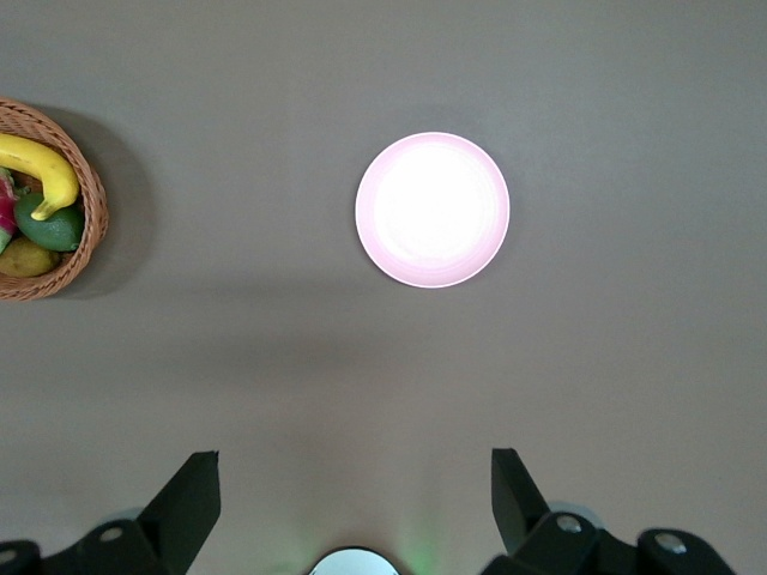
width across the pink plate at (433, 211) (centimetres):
20.1
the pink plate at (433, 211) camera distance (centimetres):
61.1
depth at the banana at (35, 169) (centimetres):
56.0
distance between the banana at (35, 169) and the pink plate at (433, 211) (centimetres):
49.4
